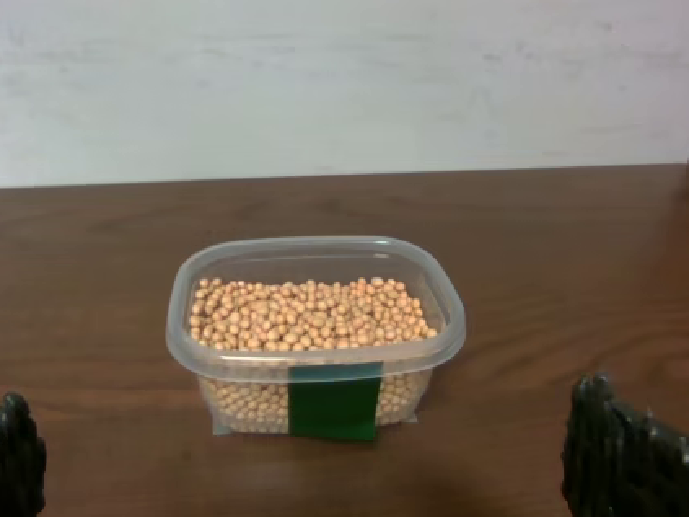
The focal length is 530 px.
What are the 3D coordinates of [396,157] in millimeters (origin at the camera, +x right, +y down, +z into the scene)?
(60, -119, 636)

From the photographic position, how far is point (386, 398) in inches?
11.19

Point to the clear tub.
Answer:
[450,335]

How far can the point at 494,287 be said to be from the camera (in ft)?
1.45

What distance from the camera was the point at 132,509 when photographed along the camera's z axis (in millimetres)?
254

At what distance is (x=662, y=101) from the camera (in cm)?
66.5

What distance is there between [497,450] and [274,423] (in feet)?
0.41

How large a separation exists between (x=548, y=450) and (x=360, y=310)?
5.06 inches

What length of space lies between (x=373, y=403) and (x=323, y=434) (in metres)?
0.04

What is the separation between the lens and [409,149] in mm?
634

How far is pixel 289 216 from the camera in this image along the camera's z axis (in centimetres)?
53.6

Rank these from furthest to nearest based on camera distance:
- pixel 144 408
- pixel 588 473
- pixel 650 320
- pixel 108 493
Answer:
pixel 650 320
pixel 144 408
pixel 108 493
pixel 588 473

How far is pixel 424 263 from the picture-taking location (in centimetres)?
33.1

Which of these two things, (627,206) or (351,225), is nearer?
(351,225)

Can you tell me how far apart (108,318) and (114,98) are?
0.28 metres

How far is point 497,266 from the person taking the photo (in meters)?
0.47

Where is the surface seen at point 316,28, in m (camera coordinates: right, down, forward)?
(-0.030, -0.238, 0.546)

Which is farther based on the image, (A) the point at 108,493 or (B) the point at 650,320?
(B) the point at 650,320
